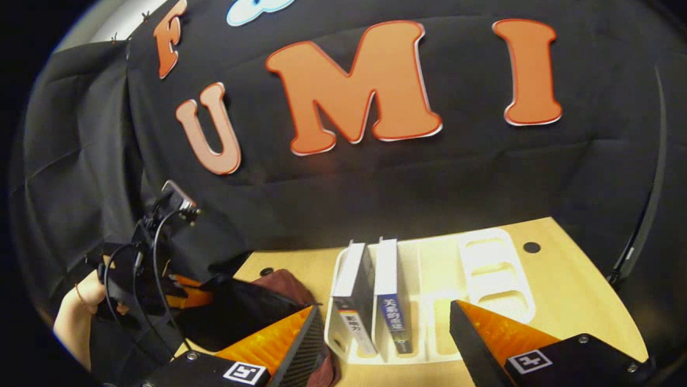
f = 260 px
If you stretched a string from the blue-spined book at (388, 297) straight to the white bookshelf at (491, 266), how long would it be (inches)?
My estimate is 9.3 in.

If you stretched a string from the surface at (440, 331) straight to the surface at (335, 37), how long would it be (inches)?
My estimate is 30.1 in.

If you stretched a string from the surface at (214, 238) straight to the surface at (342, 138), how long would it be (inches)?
My estimate is 28.3 in.

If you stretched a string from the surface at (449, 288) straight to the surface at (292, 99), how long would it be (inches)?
My estimate is 25.2 in.

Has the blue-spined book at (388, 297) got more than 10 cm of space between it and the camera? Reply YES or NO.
YES.

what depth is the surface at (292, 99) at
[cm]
55.9 cm from the camera.

